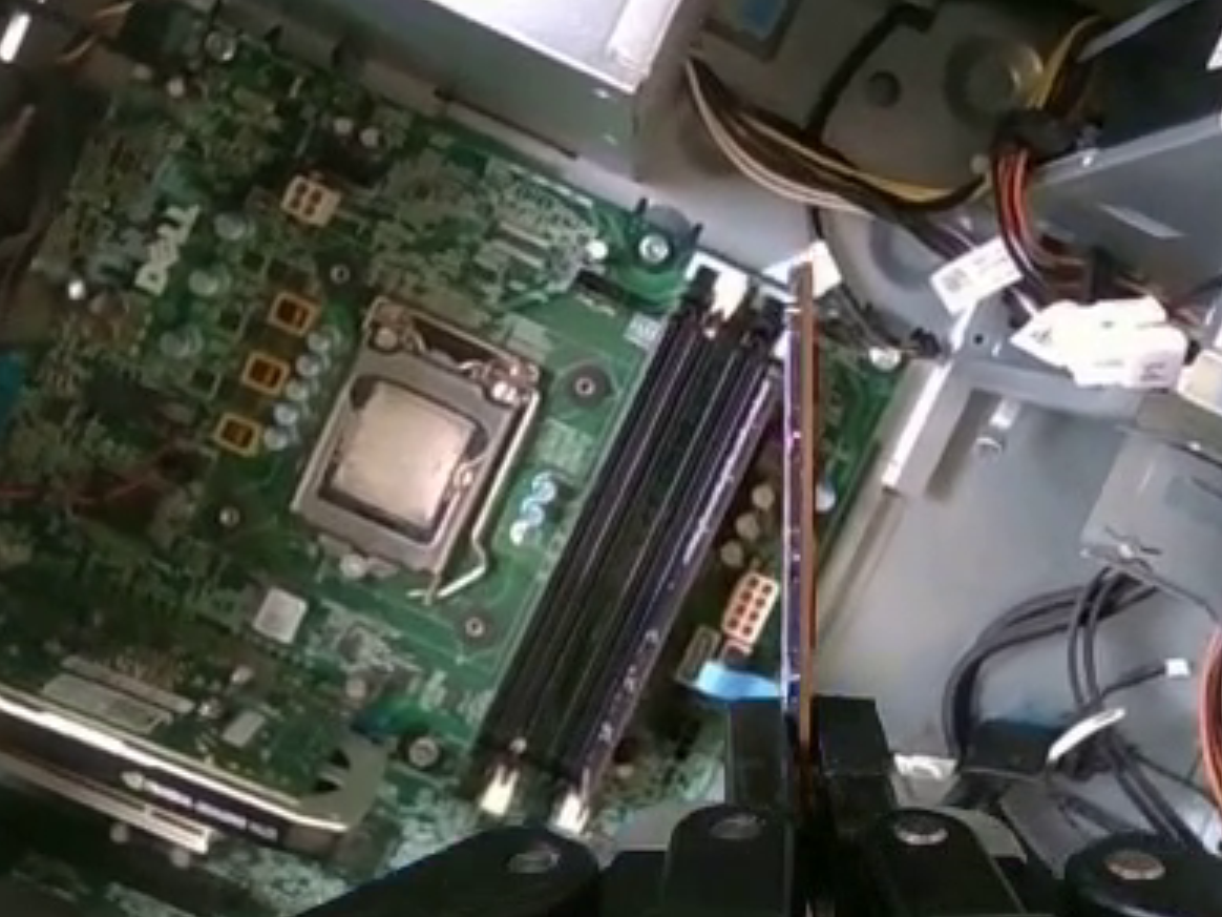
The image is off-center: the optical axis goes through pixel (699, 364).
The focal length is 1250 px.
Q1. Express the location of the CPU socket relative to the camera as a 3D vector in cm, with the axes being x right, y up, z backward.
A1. -7.9, -2.2, -34.7

